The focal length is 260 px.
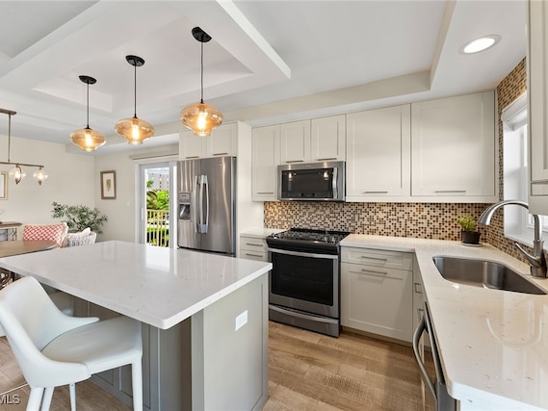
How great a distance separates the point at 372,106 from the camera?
264 centimetres

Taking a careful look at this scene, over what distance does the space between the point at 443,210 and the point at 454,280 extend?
37.3 inches

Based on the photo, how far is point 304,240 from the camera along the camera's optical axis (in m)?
2.64

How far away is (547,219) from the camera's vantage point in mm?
1857

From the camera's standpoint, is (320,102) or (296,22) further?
(320,102)

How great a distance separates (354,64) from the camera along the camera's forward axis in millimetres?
2175

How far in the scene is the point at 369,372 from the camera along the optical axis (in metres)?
2.02

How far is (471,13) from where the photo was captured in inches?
52.8

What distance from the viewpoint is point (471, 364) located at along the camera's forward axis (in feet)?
2.38

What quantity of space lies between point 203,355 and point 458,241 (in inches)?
104

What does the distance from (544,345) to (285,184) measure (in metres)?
2.43

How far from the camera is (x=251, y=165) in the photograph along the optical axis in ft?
10.9

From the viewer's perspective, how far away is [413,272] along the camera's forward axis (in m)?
2.29

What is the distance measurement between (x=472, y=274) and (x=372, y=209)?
46.9 inches

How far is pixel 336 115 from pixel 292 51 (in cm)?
106

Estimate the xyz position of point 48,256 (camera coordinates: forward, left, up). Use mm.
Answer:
(1858, 1708, -387)

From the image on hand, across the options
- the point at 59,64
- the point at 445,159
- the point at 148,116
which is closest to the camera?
the point at 59,64

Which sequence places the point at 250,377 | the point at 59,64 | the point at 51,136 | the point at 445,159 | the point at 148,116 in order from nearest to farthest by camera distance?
the point at 250,377 → the point at 59,64 → the point at 445,159 → the point at 148,116 → the point at 51,136

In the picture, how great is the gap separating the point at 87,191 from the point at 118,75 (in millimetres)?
4023

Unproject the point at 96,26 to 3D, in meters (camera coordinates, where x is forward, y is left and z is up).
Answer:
(1.45, 1.04, 1.05)

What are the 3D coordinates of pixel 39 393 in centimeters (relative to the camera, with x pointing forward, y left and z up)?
(100, 96, -77)

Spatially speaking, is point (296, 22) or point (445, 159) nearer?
point (296, 22)

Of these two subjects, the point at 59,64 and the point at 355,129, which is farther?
the point at 355,129
